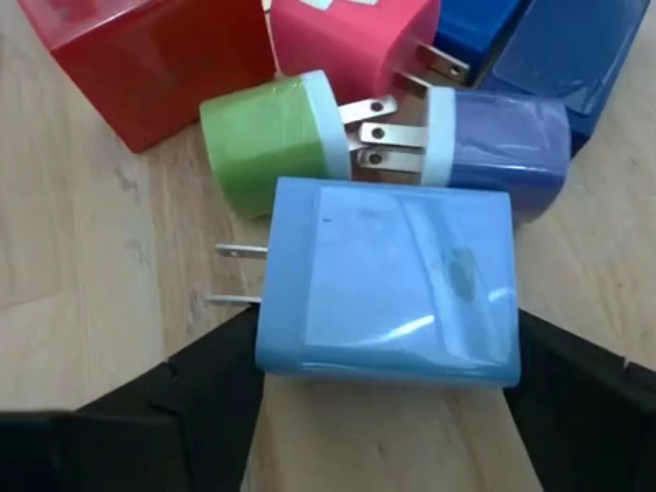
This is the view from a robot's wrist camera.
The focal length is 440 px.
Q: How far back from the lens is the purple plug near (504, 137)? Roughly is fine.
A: 10cm
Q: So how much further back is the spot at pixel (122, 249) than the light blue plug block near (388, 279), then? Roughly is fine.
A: 4cm
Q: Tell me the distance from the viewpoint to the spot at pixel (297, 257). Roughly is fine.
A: 9cm
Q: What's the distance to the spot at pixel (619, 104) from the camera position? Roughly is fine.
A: 14cm
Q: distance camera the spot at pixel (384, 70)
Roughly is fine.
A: 11cm
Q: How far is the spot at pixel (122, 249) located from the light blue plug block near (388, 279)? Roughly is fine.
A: 8cm
